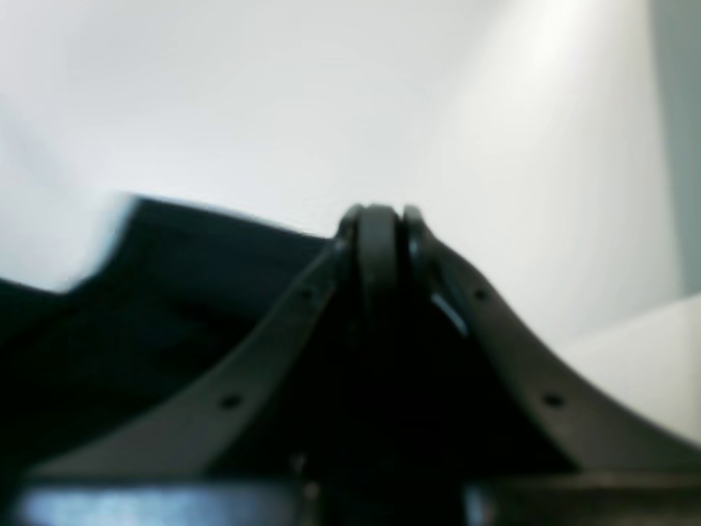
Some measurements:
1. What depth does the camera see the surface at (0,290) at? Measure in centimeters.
22.4 cm
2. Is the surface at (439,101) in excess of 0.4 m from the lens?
no
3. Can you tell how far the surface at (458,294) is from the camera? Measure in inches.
3.2 in
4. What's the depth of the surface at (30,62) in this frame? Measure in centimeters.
28.7 cm
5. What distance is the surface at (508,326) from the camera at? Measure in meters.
0.070 m
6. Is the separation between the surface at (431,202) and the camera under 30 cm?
yes
